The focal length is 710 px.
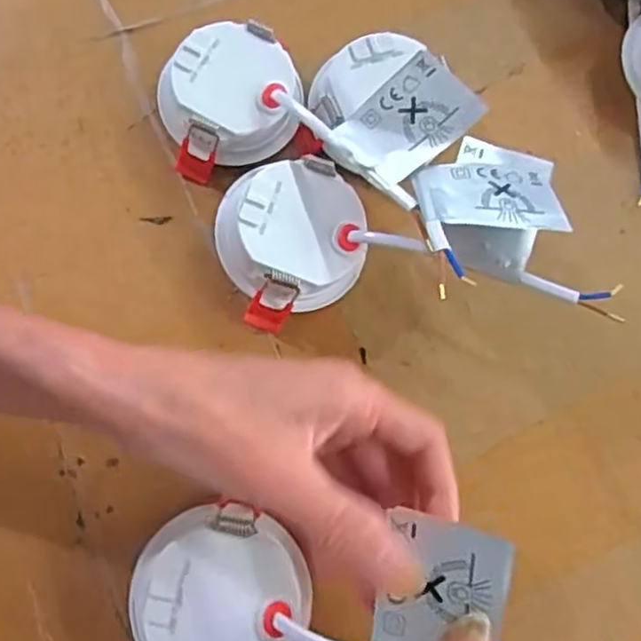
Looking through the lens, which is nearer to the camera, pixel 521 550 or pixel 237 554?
pixel 237 554

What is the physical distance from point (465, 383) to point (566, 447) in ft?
0.170

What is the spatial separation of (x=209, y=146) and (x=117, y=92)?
0.068m

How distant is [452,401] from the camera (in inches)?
12.92

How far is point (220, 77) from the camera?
1.095 ft

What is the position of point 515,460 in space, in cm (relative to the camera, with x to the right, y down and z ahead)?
(8.7, 6.2, 32.4)

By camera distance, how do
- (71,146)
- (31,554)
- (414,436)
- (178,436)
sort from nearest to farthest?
1. (178,436)
2. (414,436)
3. (31,554)
4. (71,146)

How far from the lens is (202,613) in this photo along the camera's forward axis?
272 millimetres

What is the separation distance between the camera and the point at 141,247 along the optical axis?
0.340 m

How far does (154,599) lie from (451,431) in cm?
14.5

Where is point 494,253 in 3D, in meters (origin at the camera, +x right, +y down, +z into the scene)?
(0.072, -0.028, 0.297)

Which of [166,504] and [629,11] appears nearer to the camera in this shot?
[166,504]

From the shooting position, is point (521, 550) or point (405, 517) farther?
point (521, 550)

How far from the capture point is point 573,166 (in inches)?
14.24

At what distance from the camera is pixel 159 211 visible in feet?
1.138

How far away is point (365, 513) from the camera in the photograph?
0.751ft

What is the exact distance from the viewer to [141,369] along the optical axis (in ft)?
0.783

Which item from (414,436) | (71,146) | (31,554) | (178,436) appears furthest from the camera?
(71,146)

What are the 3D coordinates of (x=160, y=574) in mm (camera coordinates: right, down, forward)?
(-62, 98, 274)

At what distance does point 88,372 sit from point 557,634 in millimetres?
220

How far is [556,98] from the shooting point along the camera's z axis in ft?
1.222

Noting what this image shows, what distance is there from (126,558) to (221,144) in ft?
0.639

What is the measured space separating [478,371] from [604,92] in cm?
16.6
